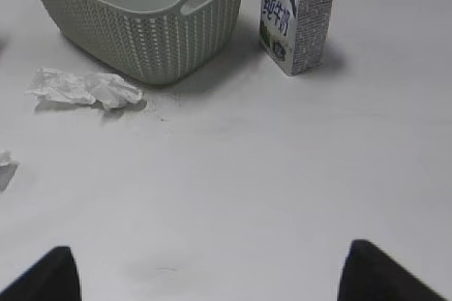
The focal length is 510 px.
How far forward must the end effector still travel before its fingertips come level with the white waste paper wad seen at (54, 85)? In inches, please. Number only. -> 14.7
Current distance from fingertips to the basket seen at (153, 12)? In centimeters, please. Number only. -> 33.5
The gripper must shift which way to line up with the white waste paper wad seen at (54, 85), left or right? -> left
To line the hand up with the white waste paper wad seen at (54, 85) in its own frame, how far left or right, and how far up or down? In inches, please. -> left: 5.5, then down: 1.7
